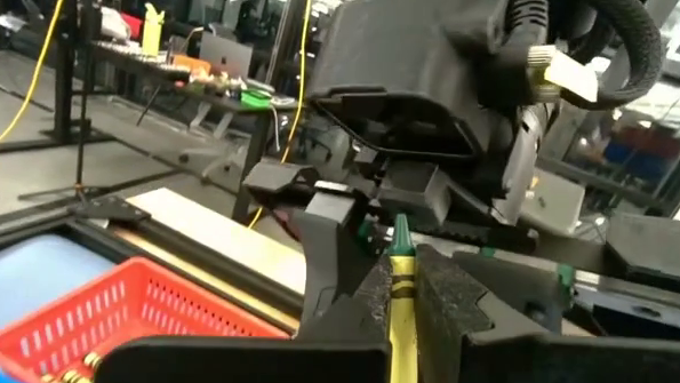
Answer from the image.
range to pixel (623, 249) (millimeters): 98
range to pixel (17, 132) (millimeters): 2310
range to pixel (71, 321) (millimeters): 265
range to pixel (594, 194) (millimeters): 3133
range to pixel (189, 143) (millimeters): 3104
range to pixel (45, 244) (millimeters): 380
